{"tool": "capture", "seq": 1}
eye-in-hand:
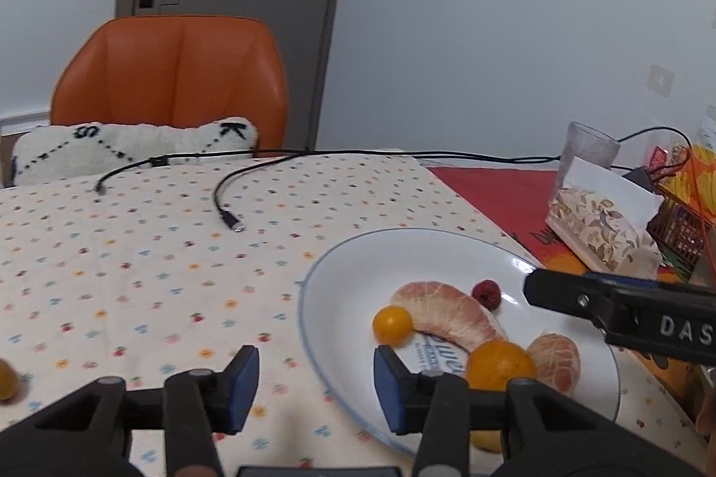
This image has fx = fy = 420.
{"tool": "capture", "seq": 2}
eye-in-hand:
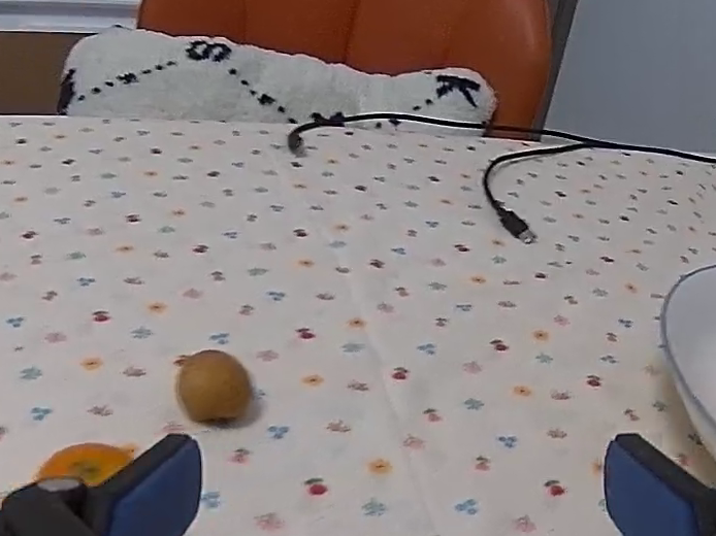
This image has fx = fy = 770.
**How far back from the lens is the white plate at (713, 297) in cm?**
About 36.4 cm.

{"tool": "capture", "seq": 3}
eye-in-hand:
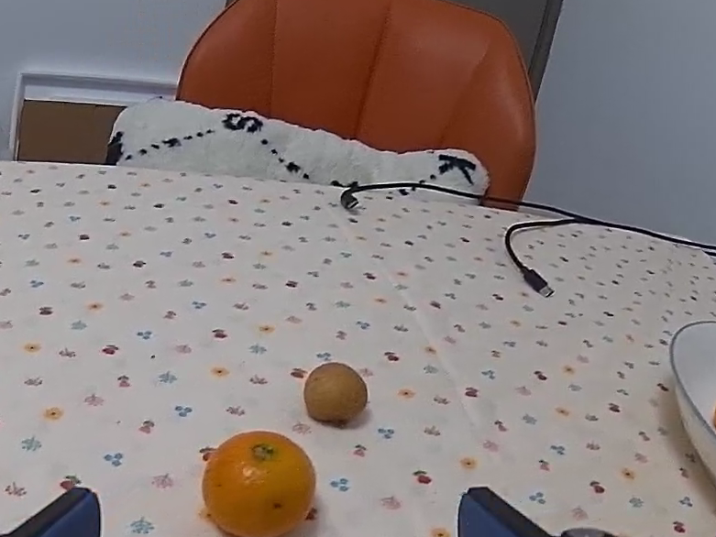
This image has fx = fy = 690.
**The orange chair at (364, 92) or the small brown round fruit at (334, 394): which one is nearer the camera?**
The small brown round fruit.

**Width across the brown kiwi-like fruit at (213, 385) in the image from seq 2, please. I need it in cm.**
About 2.9 cm.

